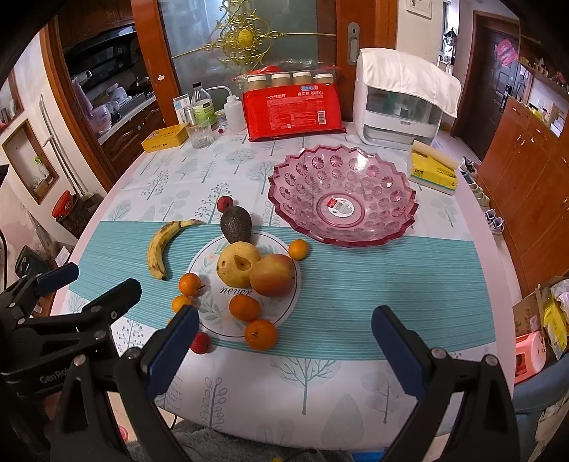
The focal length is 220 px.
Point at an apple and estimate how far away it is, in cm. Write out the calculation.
Position in the image: (271, 276)
Edges: (249, 275), (294, 275)
Size in pixels = 294 − 249 = 45 px
True size ≈ 6.3 cm
Distance from the camera = focal length × true size / size in pixels = 220 × 6.3 / 45 = 30.8 cm
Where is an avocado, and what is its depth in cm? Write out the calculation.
Position in the image: (235, 219)
Edges: (220, 224), (251, 224)
Size in pixels = 251 − 220 = 31 px
True size ≈ 5.6 cm
Distance from the camera = focal length × true size / size in pixels = 220 × 5.6 / 31 = 39.7 cm
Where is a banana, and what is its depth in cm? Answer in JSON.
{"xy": [159, 241], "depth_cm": 37.7}
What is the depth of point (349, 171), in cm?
45.2
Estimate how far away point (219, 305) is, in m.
0.331
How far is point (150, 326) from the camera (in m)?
0.309
